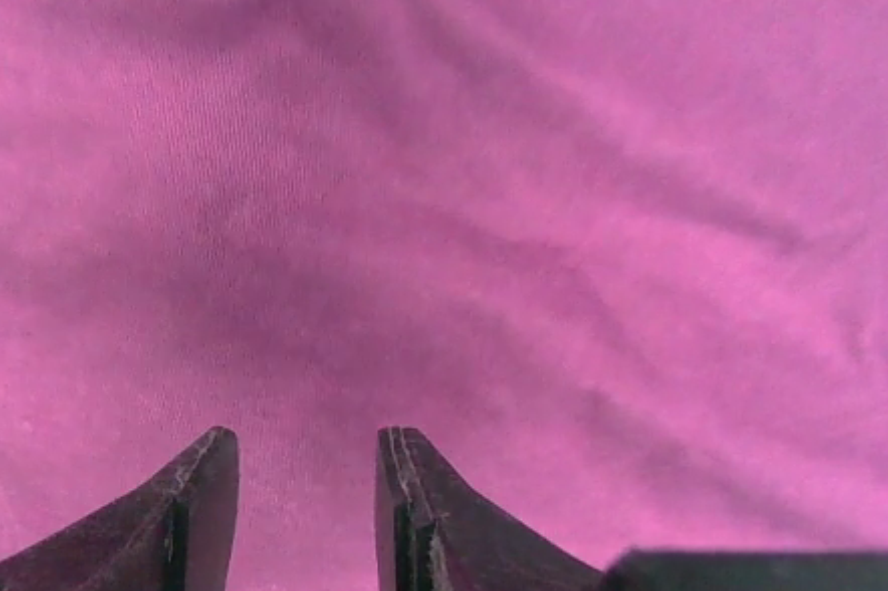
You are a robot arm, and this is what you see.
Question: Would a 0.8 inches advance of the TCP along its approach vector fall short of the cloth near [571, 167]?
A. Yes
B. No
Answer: A

